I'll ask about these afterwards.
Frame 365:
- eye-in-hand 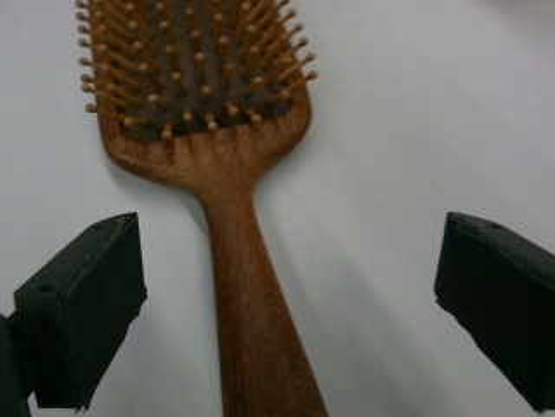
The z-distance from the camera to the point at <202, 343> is 124 mm.
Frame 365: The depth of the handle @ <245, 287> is 120 mm.
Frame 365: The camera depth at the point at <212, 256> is 128 mm.
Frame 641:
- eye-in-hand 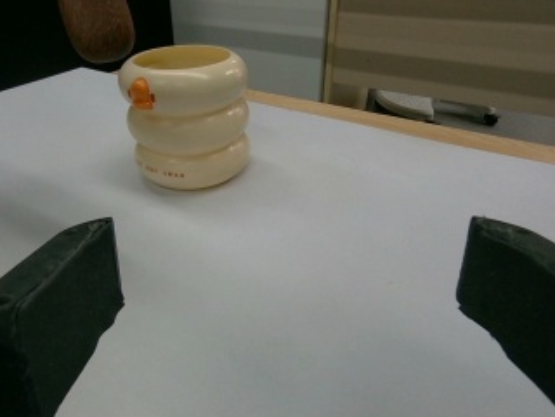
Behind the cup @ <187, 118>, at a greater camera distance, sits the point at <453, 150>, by 100 mm.
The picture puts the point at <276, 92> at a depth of 1637 mm.
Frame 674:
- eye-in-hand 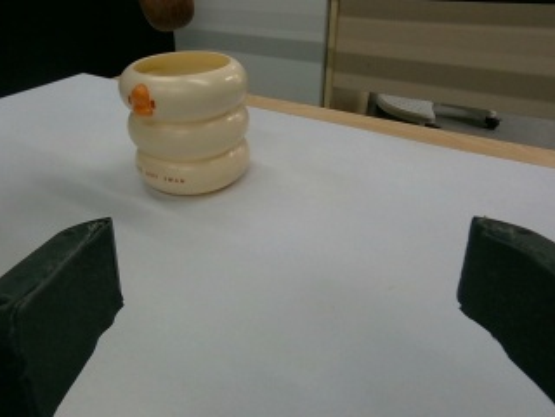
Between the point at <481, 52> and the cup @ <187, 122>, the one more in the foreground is the cup @ <187, 122>.
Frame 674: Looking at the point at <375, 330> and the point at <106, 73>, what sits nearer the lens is the point at <375, 330>.
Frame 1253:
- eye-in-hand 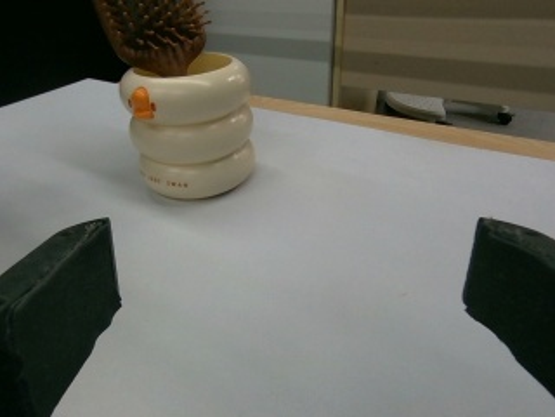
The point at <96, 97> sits 546 mm from the camera.
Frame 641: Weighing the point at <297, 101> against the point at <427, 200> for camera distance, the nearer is the point at <427, 200>.
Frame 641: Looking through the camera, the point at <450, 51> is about 1270 mm away.
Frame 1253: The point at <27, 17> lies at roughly 902 mm from the camera.
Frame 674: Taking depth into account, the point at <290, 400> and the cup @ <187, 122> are 201 mm apart.
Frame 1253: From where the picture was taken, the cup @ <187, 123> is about 271 mm away.
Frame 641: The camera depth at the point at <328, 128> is 427 mm.
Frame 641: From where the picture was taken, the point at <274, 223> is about 284 mm away.
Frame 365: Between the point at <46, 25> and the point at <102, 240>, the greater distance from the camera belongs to the point at <46, 25>.
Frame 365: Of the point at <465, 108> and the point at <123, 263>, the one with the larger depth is the point at <465, 108>.
